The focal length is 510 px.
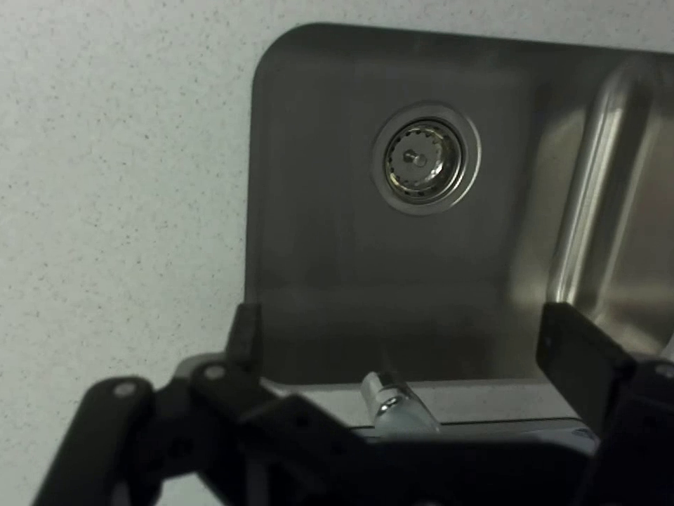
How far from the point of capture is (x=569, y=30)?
350 mm

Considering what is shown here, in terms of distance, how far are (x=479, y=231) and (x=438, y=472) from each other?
49.9 cm

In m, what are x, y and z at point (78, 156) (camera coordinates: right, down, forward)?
(-0.157, -0.059, 0.303)

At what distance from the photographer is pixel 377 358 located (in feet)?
1.67

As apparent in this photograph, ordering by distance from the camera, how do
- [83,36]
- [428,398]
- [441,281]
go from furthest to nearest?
[441,281], [428,398], [83,36]

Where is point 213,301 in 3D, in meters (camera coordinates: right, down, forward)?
(-0.087, 0.034, 0.357)

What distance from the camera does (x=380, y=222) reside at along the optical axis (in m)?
0.54

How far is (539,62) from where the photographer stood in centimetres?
50.1

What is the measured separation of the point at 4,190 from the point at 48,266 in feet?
0.17

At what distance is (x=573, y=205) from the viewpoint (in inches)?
22.18

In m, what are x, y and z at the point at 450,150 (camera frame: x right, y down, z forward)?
(0.115, -0.104, 0.535)

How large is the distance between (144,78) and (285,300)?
283 mm

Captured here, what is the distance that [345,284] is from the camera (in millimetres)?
544

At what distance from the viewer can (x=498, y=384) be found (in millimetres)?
444

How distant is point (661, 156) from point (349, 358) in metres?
0.35

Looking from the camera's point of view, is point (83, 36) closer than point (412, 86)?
Yes

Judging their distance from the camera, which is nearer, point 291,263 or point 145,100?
point 145,100

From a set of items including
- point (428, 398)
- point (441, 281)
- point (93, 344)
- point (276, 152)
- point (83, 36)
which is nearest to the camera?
point (83, 36)

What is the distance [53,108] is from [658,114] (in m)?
0.52

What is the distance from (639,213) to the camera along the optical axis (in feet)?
1.73

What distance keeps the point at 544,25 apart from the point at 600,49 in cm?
5.1

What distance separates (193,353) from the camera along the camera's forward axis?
14.43 inches
